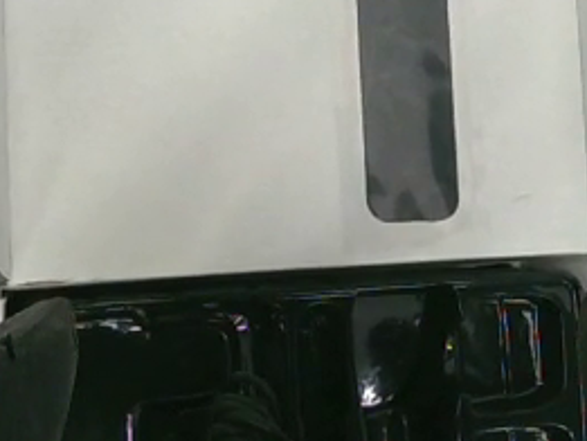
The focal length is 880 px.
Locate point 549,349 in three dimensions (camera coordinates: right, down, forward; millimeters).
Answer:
(120, 61, 410)

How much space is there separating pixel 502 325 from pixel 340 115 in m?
0.126

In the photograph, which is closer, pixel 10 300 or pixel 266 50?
pixel 10 300

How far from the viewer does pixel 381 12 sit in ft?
1.229

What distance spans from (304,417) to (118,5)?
182 millimetres

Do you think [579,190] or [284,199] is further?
[579,190]

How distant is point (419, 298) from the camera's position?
0.391 meters

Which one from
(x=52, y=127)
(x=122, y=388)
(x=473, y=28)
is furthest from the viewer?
(x=473, y=28)

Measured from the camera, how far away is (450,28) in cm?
38.6

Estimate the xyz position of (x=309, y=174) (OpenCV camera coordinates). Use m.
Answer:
(0.007, -0.019, 0.360)

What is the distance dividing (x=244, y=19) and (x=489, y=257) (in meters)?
0.152

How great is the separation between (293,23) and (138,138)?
0.080 m

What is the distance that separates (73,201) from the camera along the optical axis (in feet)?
1.076

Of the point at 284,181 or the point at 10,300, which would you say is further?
the point at 284,181

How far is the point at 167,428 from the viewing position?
353 millimetres

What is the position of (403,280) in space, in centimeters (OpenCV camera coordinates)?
(4.9, 2.6, 38.6)

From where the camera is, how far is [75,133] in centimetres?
32.9

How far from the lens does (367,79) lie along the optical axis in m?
0.371

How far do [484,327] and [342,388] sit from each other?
0.074 metres

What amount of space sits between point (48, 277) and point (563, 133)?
236 millimetres

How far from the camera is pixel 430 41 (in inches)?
15.06

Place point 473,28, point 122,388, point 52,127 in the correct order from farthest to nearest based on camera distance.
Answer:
point 473,28
point 122,388
point 52,127

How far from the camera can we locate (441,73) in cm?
38.4
